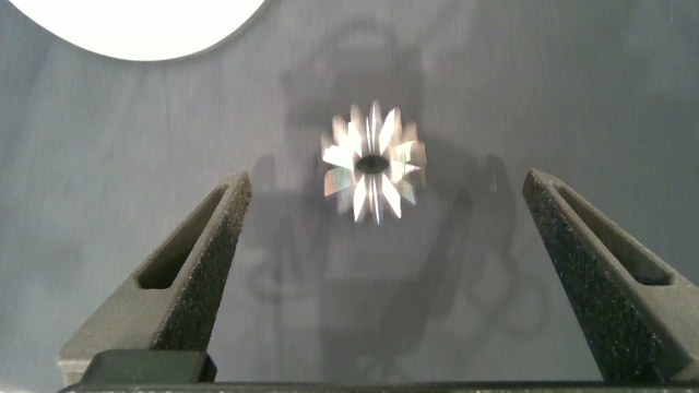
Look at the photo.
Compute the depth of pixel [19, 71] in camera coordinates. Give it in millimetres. ~155 mm
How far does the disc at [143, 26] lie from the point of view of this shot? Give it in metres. ~0.144 m
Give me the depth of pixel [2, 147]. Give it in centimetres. ~16.6 cm
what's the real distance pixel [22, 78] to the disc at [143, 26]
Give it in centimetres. ~6.3 cm
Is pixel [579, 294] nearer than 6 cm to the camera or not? nope
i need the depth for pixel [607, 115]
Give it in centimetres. ~15.0 cm
